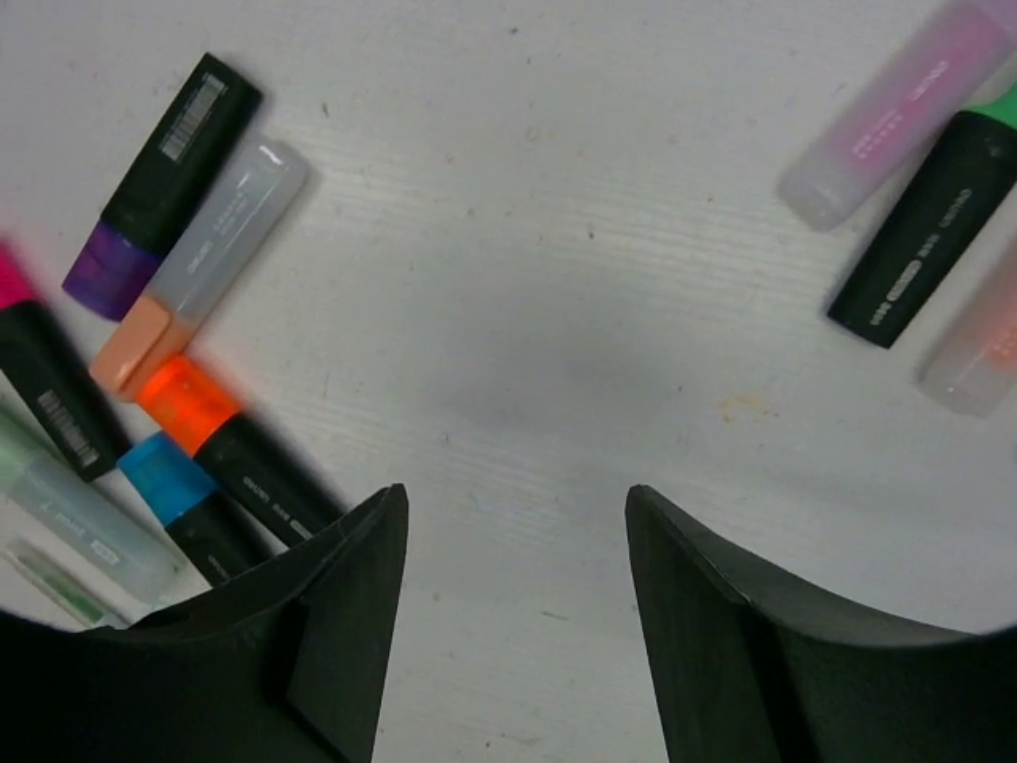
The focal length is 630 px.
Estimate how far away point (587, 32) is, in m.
0.21
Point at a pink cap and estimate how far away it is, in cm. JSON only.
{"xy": [16, 286], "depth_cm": 24.3}
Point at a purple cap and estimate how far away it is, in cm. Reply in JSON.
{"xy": [112, 271], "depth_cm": 23.0}
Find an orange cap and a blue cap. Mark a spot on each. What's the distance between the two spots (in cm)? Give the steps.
Orange cap: pixel (185, 401), depth ≈ 23.5 cm
Blue cap: pixel (170, 484), depth ≈ 24.2 cm
Difference across the image ≈ 3.4 cm
Depth difference = 24.2 - 23.5 = 0.7 cm
Distance = sqrt(difference across the image^2 + depth difference^2) = sqrt(3.4^2 + 0.7^2) = 3.5 cm
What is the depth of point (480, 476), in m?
0.24
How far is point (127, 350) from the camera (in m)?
0.23
